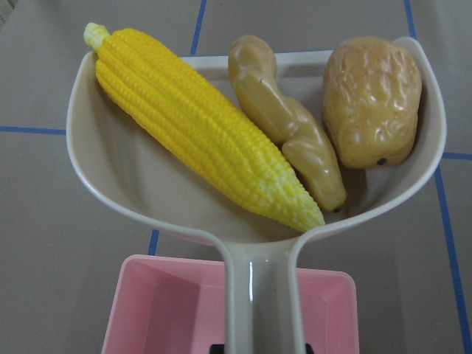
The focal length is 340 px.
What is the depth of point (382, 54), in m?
0.17
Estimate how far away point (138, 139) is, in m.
0.21
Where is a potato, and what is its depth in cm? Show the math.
Pixel: (372, 79)
Edge pixels: (372, 37), (372, 167)
Size in the image = 167 − 37 = 130 px
Real size ≈ 6.8 cm
Distance from the camera = focal length × real size / size in the image = 340 × 6.8 / 130 = 17.8 cm
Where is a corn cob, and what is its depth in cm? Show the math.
Pixel: (155, 86)
Edge pixels: (176, 156), (227, 99)
Size in the image = √((227 − 176)² + (156 − 99)²) = 76 px
Real size ≈ 4.1 cm
Distance from the camera = focal length × real size / size in the image = 340 × 4.1 / 76 = 18.3 cm
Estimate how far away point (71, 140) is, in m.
0.17
